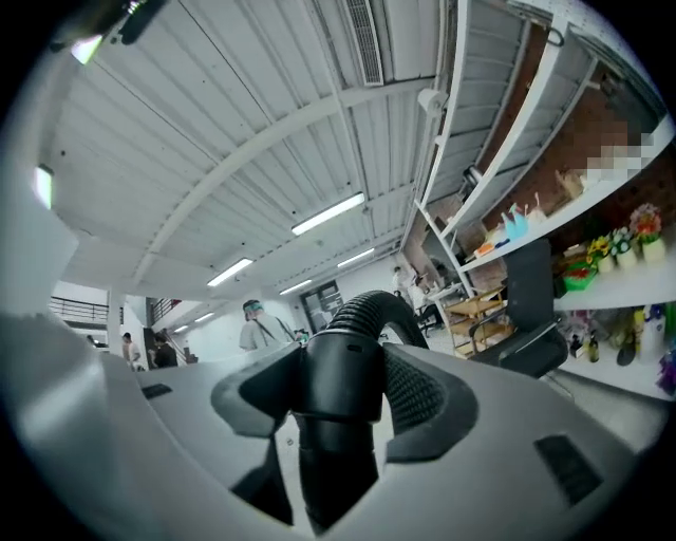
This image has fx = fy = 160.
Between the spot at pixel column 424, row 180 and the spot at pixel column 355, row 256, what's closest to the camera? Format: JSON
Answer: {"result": "spot at pixel column 424, row 180"}
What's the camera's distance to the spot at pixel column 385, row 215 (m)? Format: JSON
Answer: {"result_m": 3.78}
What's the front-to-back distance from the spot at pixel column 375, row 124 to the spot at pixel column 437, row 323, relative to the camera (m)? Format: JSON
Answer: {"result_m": 1.54}
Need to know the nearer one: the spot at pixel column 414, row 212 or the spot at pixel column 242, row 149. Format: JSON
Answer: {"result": "spot at pixel column 242, row 149"}
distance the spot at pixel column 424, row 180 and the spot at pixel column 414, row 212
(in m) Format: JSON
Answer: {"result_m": 1.08}
